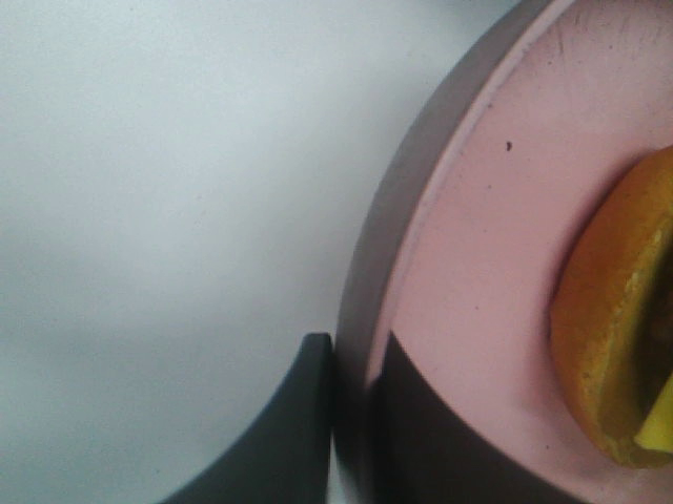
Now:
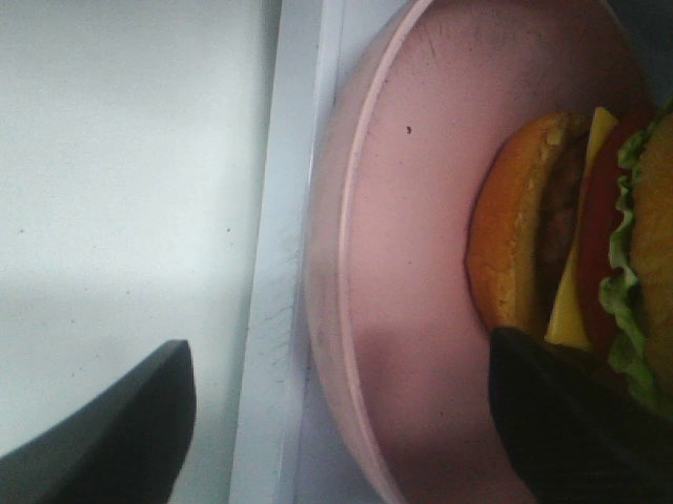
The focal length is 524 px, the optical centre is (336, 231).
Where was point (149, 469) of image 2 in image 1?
on the gripper
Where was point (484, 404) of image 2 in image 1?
on the gripper
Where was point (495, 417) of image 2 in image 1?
on the gripper
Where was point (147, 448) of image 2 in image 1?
on the gripper
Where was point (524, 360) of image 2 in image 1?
on the gripper
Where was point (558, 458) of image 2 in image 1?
on the gripper
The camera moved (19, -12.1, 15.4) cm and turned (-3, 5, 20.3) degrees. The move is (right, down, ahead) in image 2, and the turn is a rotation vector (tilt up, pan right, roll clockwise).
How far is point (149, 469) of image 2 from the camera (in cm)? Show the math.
Same point in image 1: it moves with the camera, so can't triangulate
Depth ≈ 9.6 cm
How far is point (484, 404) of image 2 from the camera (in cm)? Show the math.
Same point in image 1: it moves with the camera, so can't triangulate
Depth ≈ 11.5 cm
